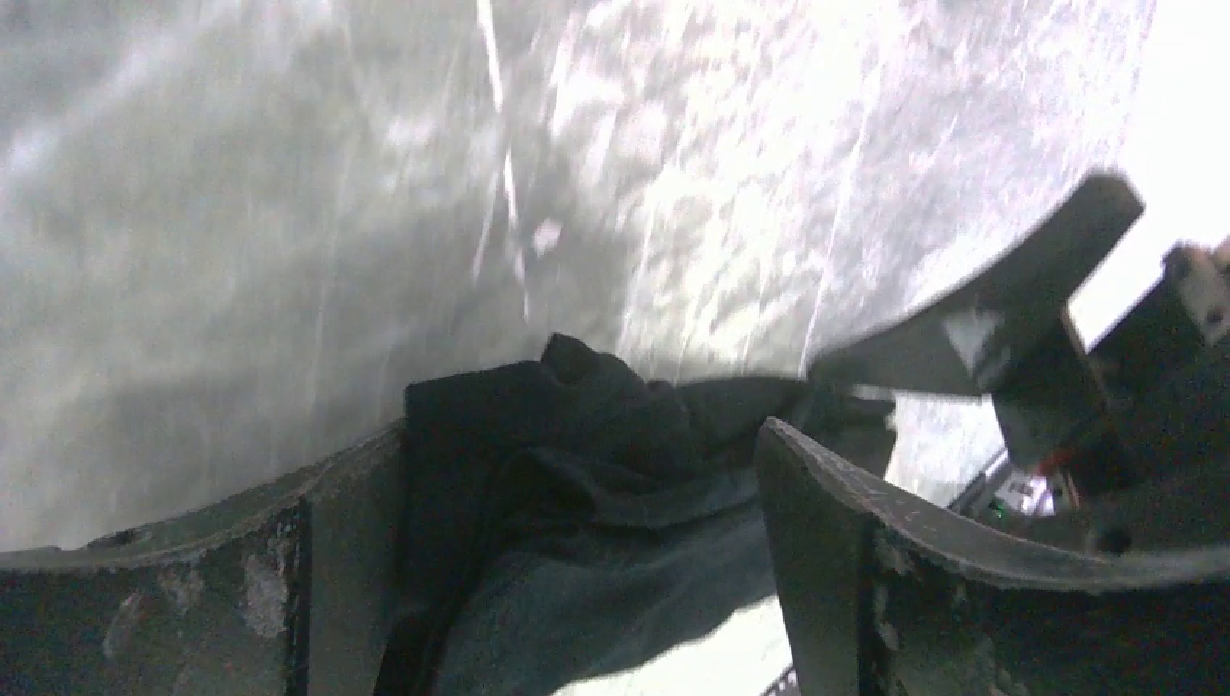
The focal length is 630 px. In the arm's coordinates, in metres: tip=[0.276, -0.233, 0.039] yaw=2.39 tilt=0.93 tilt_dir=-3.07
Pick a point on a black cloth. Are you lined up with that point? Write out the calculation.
Black cloth: pixel (586, 544)
Spot straight below the gripper: (530, 400)
Gap right in the image ≈ 0.012 m
Gap up in the image ≈ -0.044 m
Image right, in the arm's axes = (cos(yaw), sin(yaw)) = (cos(2.39), sin(2.39)) = (-0.731, 0.683)
Image up, in the arm's axes = (-sin(yaw), cos(yaw)) = (-0.683, -0.731)
Move = gap right · image right + gap up · image up = 0.012 · (-0.731, 0.683) + (-0.044) · (-0.683, -0.731) = (0.021, 0.040) m
New position = tip + move = (0.276, -0.233) + (0.021, 0.040) = (0.297, -0.193) m
Length of the move = √(0.021² + 0.040²) = 0.045 m
Lined up (within 0.02 m)? 0.045 ≥ 0.02, so no
